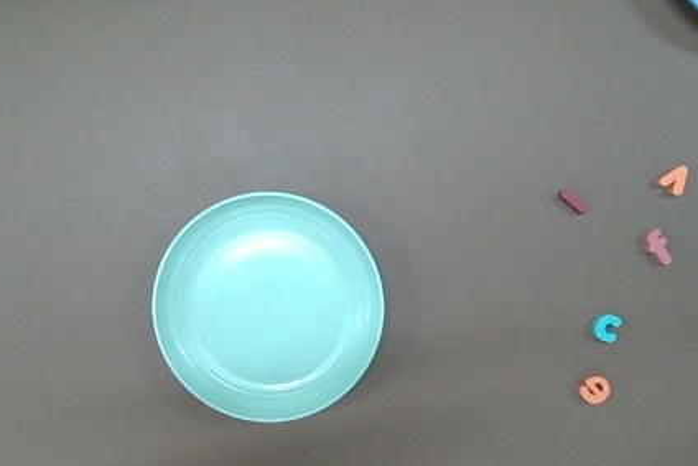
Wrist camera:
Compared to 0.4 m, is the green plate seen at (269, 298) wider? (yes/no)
no
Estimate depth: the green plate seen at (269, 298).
I'd say 558 mm.
